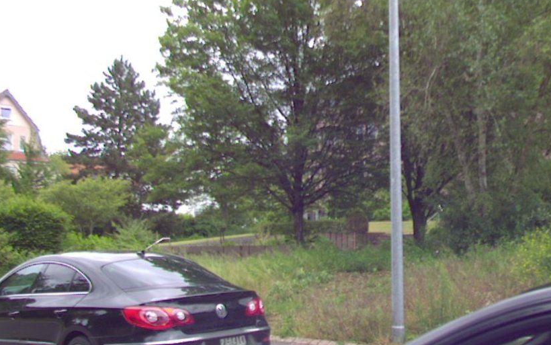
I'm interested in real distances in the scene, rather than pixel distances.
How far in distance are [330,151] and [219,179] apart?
4797 millimetres

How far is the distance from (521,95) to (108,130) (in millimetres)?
37723

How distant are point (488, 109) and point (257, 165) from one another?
9.52 m

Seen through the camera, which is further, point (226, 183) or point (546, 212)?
point (226, 183)

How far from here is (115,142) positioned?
44.8 metres

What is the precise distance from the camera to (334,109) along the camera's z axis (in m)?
18.8

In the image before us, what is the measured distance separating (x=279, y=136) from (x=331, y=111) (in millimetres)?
1636

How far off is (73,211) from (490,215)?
22.0 metres

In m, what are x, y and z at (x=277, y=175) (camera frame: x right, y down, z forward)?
(0.09, 0.10, 18.01)

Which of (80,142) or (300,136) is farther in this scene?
(80,142)

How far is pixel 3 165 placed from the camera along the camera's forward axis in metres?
38.9

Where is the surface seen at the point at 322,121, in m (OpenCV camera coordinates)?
(1.32, -1.34, 18.53)

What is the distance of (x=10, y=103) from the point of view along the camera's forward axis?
2628 inches

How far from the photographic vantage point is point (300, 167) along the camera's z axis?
19.2 metres

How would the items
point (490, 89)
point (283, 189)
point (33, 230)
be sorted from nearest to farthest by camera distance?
point (490, 89)
point (283, 189)
point (33, 230)

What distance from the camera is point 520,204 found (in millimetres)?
11697

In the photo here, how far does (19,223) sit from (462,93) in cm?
1836

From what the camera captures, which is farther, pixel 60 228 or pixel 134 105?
pixel 134 105

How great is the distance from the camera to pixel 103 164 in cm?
4437

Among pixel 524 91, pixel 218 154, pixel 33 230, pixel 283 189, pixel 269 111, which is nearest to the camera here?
pixel 524 91

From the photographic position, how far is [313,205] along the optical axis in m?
23.0

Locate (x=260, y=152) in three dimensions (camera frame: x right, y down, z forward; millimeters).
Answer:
(-393, -535, 19045)

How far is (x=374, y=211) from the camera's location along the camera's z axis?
23.5 metres
